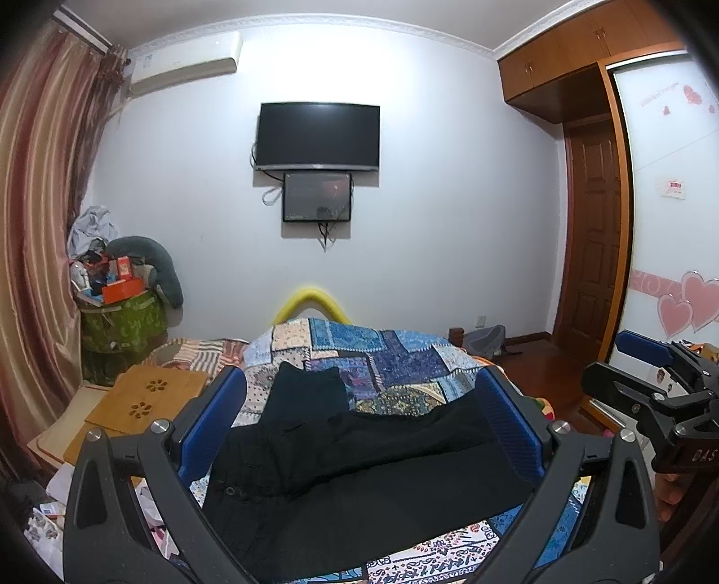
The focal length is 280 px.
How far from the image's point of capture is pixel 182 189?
4.643 ft

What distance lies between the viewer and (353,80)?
4.717 ft

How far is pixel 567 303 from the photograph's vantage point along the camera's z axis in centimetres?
196.0

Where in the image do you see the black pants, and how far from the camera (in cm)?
(359,471), 38.7 cm

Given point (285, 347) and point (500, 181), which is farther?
point (500, 181)

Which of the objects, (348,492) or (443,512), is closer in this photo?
(443,512)

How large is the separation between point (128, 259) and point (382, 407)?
151.9cm

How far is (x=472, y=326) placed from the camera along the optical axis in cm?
202.8

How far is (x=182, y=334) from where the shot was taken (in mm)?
1615

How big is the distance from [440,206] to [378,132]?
0.640 m

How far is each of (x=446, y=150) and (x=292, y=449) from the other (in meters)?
1.892

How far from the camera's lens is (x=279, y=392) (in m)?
0.677

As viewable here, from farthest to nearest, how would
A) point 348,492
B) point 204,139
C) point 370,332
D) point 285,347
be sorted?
point 204,139 > point 370,332 > point 285,347 > point 348,492

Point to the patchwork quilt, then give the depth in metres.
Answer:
[387, 356], 0.887 metres

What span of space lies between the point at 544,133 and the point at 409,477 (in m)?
2.696

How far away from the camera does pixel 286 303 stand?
1707mm

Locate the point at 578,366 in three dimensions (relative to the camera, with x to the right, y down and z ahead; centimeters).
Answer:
(177.5, 62.2, 166.9)

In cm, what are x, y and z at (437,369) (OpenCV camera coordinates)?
(22.7, 23.2, 76.8)

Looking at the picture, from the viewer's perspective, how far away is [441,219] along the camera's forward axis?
1.770 metres
